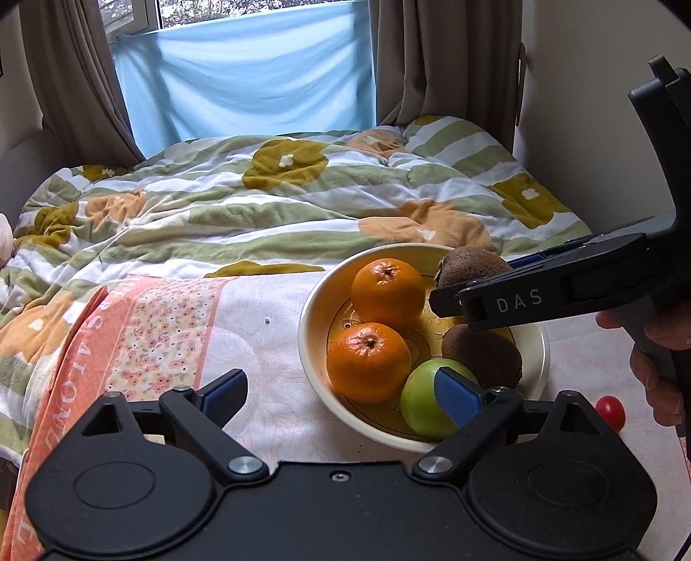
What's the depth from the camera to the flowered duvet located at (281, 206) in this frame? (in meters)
0.753 m

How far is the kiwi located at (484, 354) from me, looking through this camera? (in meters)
0.210 m

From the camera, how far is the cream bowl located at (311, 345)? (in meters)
0.239 m

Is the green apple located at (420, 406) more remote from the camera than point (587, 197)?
no

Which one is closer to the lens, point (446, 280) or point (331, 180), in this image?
point (446, 280)

